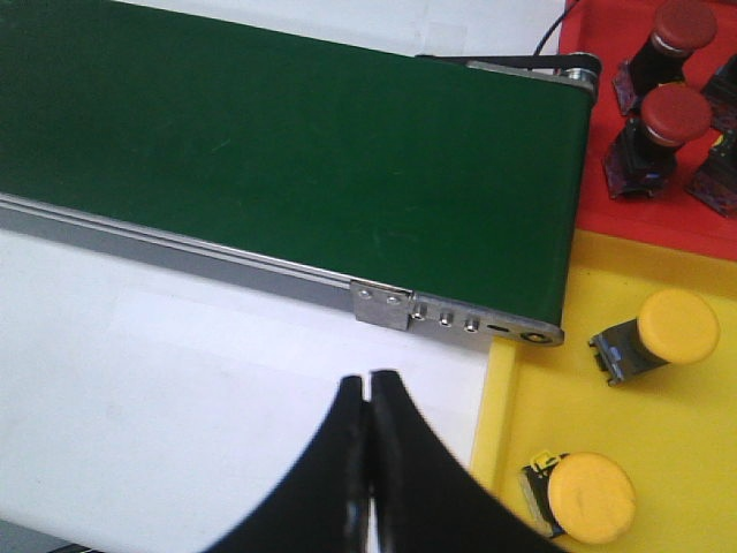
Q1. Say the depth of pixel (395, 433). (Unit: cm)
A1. 9

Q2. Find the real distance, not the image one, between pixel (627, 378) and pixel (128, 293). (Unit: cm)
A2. 31

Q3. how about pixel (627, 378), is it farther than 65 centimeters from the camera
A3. no

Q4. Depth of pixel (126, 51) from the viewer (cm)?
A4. 36

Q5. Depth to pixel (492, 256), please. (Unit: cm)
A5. 30

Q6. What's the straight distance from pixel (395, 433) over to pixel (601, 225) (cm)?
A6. 30

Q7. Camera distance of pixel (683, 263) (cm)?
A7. 35

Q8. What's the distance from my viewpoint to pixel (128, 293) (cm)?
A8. 38

